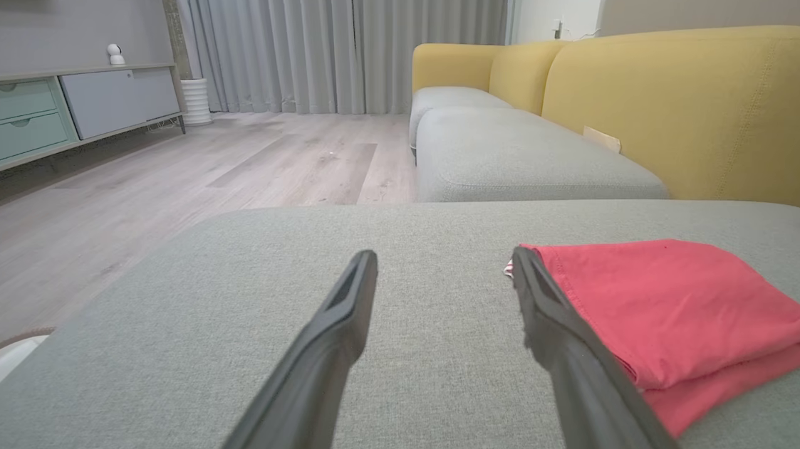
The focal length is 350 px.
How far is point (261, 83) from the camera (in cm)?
351.2
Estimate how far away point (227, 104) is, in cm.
356.6
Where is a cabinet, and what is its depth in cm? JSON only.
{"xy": [119, 96], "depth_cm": 194.0}
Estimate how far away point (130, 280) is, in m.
0.350
